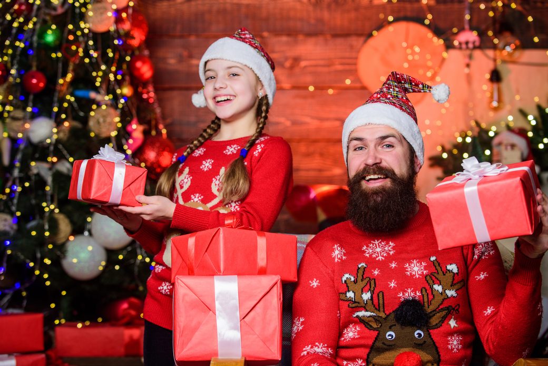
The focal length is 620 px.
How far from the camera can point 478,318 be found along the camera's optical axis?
1.76 m

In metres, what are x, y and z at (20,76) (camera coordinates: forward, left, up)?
(3.45, 1.42, 0.59)

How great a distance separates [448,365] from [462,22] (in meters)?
2.93

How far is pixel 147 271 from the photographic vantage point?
11.2 ft

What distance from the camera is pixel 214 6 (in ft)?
13.2

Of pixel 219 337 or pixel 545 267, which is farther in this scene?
pixel 545 267

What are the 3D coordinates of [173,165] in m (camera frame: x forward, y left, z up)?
(2.19, 0.36, 0.06)

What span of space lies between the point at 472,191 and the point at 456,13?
3014mm

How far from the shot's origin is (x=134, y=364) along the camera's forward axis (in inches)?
128

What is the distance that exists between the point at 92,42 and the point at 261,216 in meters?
2.03

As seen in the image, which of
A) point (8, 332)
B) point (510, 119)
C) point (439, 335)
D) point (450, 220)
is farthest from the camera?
point (510, 119)

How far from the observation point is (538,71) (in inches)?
160

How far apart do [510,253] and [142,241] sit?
4.06ft

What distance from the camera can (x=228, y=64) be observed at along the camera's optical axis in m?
2.17

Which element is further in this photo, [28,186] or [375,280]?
[28,186]

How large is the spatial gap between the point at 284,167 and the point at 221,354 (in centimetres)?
73

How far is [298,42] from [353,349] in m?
2.67

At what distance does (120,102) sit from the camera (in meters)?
3.47

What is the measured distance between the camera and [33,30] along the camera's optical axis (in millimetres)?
3453

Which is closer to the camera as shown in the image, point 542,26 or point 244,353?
point 244,353

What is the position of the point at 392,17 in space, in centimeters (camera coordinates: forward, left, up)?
(406, -78, 109)

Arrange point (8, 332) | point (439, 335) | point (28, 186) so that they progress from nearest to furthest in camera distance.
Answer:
point (439, 335), point (8, 332), point (28, 186)

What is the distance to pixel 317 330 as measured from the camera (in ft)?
5.72
